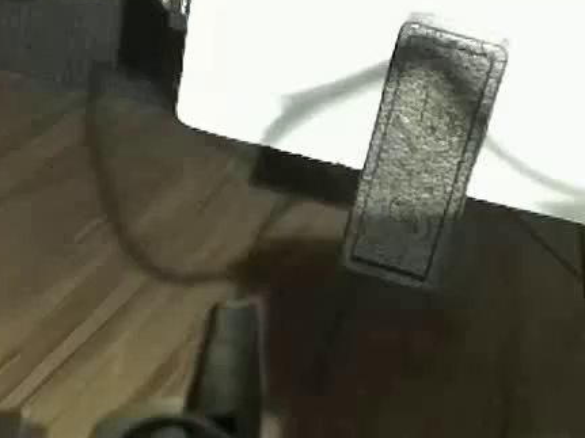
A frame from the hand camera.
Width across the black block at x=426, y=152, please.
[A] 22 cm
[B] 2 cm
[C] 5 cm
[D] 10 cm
[C]
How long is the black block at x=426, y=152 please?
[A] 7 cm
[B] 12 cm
[B]
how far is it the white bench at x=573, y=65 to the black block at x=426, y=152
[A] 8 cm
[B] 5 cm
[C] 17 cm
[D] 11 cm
[A]
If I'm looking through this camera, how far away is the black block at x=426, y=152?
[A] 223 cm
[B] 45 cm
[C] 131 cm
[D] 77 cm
[B]
